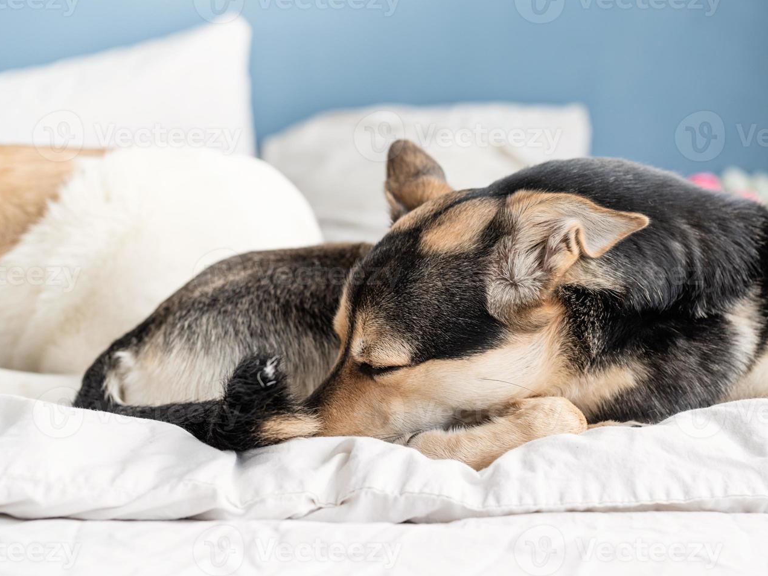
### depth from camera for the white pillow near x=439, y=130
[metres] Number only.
1.43

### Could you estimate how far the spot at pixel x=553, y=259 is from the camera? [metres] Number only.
0.81

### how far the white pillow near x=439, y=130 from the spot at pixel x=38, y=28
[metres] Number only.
0.57

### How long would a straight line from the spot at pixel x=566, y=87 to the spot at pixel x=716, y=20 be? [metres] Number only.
0.25

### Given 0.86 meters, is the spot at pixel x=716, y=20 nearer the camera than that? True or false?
false

